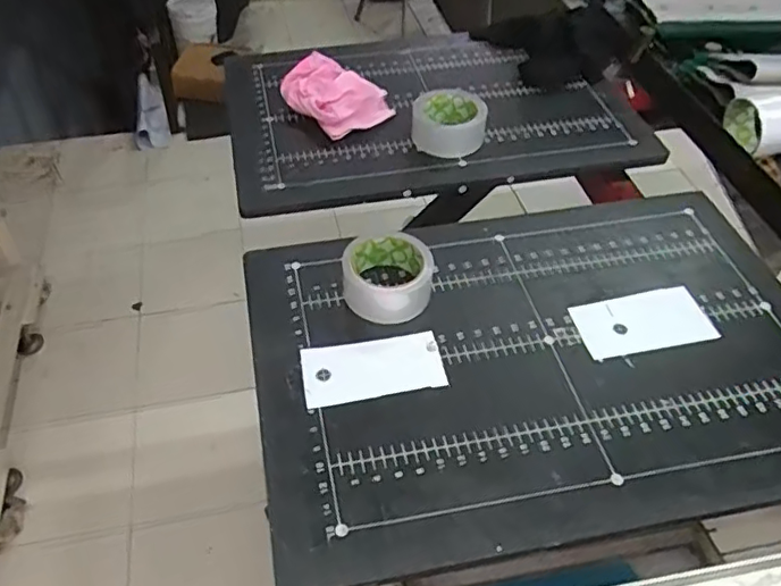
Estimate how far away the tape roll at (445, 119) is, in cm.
90.7
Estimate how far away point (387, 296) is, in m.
0.683
